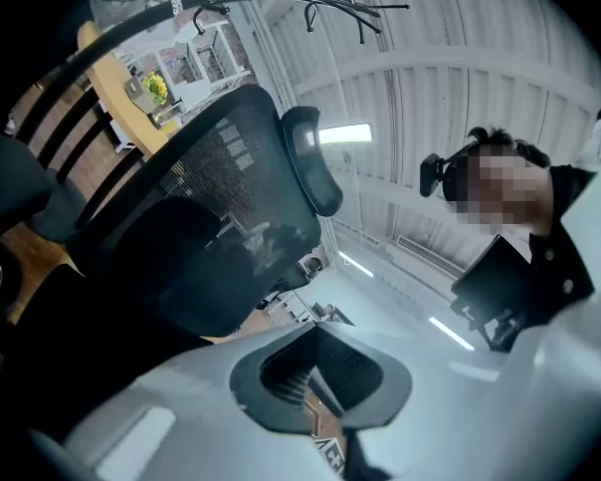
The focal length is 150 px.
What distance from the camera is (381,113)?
125.6 centimetres

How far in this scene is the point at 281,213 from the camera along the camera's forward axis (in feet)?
1.335

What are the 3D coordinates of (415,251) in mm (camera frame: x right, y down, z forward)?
(1934, 179, 2130)

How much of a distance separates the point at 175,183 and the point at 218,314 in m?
0.314

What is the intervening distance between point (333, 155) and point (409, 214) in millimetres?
1504

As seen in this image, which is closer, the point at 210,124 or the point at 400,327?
the point at 210,124

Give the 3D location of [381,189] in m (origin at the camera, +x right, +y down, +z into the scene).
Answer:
(1.174, -0.751, 1.956)

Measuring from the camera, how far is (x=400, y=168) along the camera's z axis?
1554mm

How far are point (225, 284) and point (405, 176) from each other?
2142 mm

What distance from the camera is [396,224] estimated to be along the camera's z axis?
2.217 meters

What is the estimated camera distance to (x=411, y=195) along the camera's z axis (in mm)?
1624

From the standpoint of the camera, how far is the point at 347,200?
2690 millimetres

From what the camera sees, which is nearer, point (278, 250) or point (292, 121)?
point (292, 121)

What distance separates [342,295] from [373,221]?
2199 mm

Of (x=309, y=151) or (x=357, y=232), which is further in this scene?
(x=357, y=232)

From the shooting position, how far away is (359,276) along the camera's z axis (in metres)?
3.926

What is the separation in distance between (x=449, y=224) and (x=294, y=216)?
6.768 ft

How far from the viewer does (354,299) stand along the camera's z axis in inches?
146.44

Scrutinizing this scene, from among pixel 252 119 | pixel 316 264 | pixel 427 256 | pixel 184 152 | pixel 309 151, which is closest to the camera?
pixel 184 152

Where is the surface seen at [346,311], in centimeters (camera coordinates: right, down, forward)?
(117.7, 182.7, 352.9)

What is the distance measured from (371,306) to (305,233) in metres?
4.022

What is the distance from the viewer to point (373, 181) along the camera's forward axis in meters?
1.989

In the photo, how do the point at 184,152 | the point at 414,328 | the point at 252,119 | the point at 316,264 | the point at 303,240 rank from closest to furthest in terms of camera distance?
1. the point at 184,152
2. the point at 252,119
3. the point at 303,240
4. the point at 316,264
5. the point at 414,328
